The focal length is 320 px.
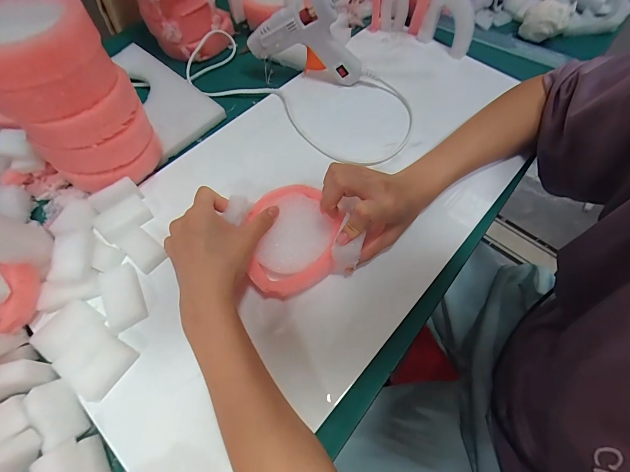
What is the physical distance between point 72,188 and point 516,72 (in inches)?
23.25

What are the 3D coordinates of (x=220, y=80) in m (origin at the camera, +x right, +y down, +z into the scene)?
(-0.132, -0.217, 0.442)

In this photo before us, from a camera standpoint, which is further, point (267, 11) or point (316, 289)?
point (267, 11)

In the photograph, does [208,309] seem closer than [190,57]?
Yes

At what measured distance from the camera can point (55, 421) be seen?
234mm

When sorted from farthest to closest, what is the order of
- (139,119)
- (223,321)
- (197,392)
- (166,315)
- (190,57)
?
(190,57) > (139,119) > (166,315) > (197,392) > (223,321)

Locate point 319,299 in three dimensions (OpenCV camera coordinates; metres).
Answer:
(0.004, 0.059, 0.291)

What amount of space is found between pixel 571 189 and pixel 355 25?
0.383 m

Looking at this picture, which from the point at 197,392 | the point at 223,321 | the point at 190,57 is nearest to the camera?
the point at 223,321

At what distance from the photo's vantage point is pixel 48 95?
239 millimetres

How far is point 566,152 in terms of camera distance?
1.028 feet

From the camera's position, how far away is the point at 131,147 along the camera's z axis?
0.308m

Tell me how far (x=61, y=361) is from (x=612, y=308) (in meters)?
0.440

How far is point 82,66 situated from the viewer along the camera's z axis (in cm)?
24.2

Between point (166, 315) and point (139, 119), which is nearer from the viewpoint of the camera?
point (166, 315)

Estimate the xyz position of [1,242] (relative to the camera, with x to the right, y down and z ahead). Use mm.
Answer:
(-228, 5, 231)

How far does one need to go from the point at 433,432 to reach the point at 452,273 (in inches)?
8.05

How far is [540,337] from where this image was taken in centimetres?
37.4

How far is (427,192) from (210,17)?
370 millimetres

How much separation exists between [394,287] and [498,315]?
261 millimetres

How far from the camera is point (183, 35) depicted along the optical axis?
42.5cm

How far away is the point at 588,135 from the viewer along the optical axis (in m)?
0.287

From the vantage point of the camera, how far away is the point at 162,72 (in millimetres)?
410
